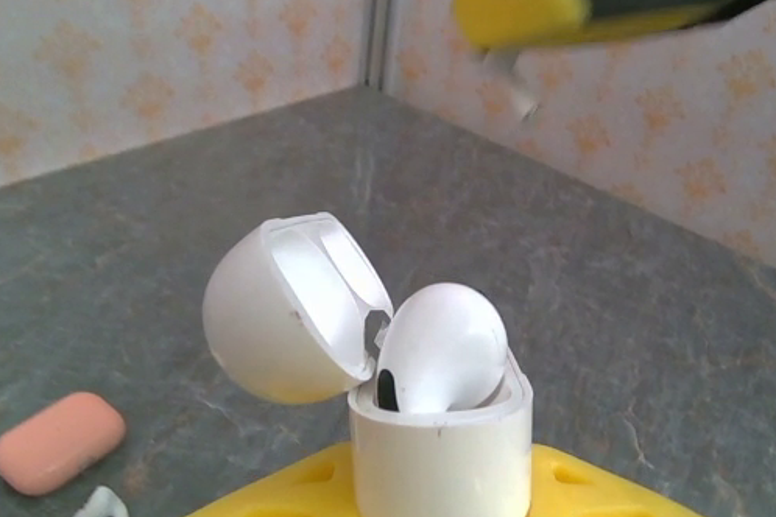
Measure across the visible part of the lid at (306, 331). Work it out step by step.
Real size ~ 1.9 cm
Edges: (244, 238), (345, 389)
Size in the image = sqrt((345 - 244)**2 + (389 - 238)**2) = 182 px
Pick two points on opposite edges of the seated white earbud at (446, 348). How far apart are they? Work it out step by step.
Real size ~ 1.4 cm
Edges: (382, 348), (507, 348)
Size in the image = 507 - 382 = 125 px
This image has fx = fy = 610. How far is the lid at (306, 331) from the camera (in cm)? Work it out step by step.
Distance from the camera = focal length * real size / size in the image = 610 * 1.9 / 182 = 6.4 cm
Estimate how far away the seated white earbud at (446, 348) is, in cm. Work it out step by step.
Distance from the camera = focal length * real size / size in the image = 610 * 1.4 / 125 = 6.8 cm
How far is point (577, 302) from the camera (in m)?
0.530
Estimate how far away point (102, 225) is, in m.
0.517
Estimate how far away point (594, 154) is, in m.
0.762
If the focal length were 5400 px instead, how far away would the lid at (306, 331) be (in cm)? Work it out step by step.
Distance from the camera = focal length * real size / size in the image = 5400 * 1.9 / 182 = 56.4 cm
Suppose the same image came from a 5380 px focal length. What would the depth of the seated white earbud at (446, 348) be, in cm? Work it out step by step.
Distance from the camera = focal length * real size / size in the image = 5380 * 1.4 / 125 = 60.3 cm
